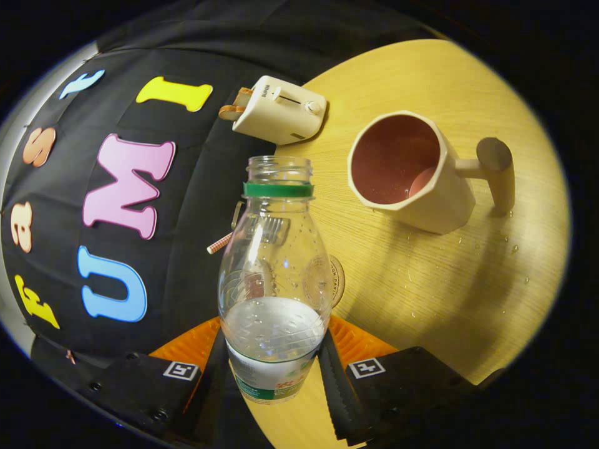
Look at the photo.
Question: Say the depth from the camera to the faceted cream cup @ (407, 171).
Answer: Approximately 0.179 meters

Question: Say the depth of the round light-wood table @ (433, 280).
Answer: Approximately 0.156 meters

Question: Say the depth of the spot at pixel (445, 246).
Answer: Approximately 0.157 meters

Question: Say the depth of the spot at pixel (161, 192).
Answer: Approximately 0.518 meters

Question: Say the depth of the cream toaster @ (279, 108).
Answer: Approximately 0.327 meters

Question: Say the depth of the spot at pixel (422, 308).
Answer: Approximately 0.155 meters

